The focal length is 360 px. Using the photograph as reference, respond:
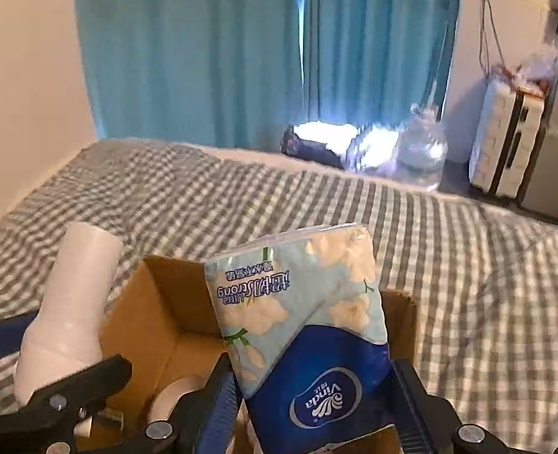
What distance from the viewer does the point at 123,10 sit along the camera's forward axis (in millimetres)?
873

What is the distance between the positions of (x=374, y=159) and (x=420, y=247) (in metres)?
1.512

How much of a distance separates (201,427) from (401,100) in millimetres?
2325

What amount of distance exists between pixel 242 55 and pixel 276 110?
50.1 centimetres

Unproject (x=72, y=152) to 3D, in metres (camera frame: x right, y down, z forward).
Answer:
(-0.529, -0.203, 0.792)

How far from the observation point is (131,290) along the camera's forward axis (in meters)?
0.267

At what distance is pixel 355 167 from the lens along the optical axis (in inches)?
73.84

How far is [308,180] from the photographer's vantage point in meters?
0.536

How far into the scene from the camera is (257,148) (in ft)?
6.131

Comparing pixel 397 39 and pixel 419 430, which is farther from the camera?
pixel 397 39

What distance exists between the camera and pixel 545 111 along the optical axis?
4.481 ft

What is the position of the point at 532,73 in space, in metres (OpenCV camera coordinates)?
(1.309, -0.882, 1.427)

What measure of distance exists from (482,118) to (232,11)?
1386mm

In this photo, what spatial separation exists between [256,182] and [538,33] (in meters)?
2.000

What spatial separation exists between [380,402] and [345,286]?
1.52 inches

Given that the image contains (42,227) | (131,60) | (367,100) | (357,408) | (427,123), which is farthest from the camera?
(367,100)

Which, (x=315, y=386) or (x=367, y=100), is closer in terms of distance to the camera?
(x=315, y=386)

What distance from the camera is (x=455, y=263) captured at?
36.8 cm

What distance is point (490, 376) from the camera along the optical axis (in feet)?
0.854

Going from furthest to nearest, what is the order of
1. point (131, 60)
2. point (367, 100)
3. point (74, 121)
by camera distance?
point (367, 100)
point (131, 60)
point (74, 121)

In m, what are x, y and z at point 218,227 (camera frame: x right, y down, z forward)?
(-0.079, 0.000, 0.460)

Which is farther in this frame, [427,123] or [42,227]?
[427,123]

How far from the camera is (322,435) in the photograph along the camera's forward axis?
9.7cm
